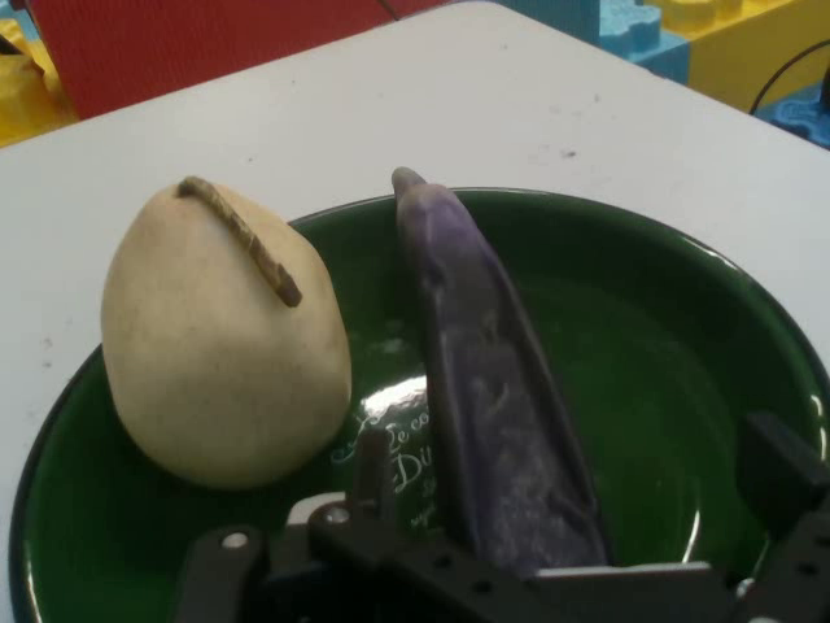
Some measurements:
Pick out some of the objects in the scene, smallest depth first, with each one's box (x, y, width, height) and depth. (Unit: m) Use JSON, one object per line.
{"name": "purple eggplant", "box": [393, 169, 218, 409], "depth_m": 0.186}
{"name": "beige pear", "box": [101, 178, 250, 311], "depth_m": 0.198}
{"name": "green plate", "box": [10, 189, 819, 434], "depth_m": 0.258}
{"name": "yellow toy block", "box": [0, 19, 75, 128], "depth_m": 0.708}
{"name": "blue toy block", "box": [599, 0, 91, 84], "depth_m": 1.009}
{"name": "yellow toy block", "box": [683, 0, 147, 110], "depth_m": 1.097}

